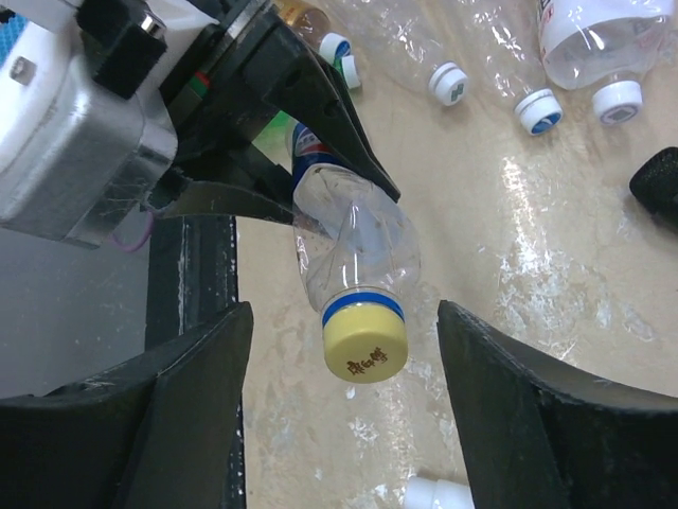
Query: Turn the picture a full 360 degrees. Is the yellow cap at <363, 336> now to the left or right of the bottle at <601, 42>?
Result: left
Query: Making a collage where they overlap and the real depth order is kept, which of the yellow cap at <363, 336> or the white cap at <618, 101> goes behind?
Result: the white cap
Query: If the yellow cap at <363, 336> and the bottle at <601, 42> traded places, would the yellow cap at <363, 336> end up to the left or right of the bottle at <601, 42>?
Result: right
Query: If you swept your eyes down from the top edge of the picture, which of the yellow cap at <363, 336> or the bottle at <601, 42> would you come to first?
Result: the bottle
